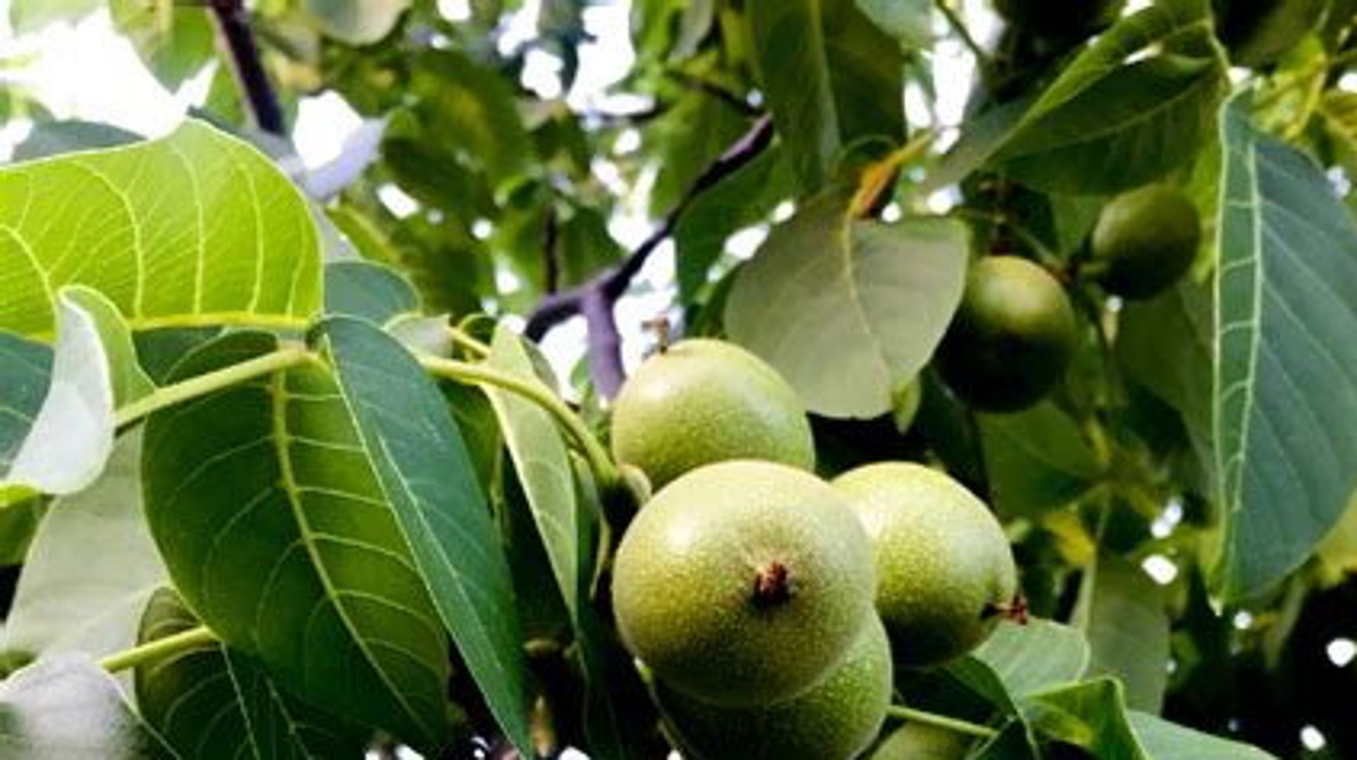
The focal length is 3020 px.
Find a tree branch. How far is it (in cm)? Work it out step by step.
Pixel: (630, 267)
Opposite edges: (540, 338), (768, 117)
Apparent size = √((768 − 540)² + (338 − 117)²) = 318 px
True size ≈ 9.0 cm
Distance from the camera = focal length × true size ÷ apparent size = 3020 × 9.0 ÷ 318 = 85.5 cm
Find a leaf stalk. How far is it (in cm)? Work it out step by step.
Pixel: (158, 649)
Opposite edges: (101, 668), (213, 633)
Apparent size = √((213 − 101)² + (668 − 633)²) = 117 px
True size ≈ 2.1 cm
Distance from the camera = focal length × true size ÷ apparent size = 3020 × 2.1 ÷ 117 = 54.2 cm
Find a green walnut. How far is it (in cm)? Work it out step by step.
Pixel: (742, 582)
Opposite edges: (614, 607), (870, 556)
Apparent size = √((870 − 614)² + (607 − 556)²) = 261 px
True size ≈ 4.5 cm
Distance from the camera = focal length × true size ÷ apparent size = 3020 × 4.5 ÷ 261 = 52.1 cm
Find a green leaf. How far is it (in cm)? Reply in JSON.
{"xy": [444, 530], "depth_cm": 50.6}
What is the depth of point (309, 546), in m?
0.53
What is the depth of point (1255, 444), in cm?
61.3
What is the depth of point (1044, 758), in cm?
57.9
